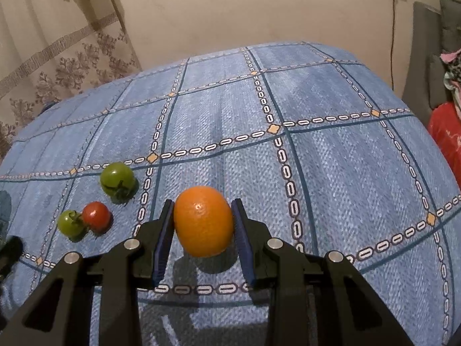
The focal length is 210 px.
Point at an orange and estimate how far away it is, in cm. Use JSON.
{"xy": [204, 221], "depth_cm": 9.6}
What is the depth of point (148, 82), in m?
0.366
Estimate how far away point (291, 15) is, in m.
0.748
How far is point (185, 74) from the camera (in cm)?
34.3
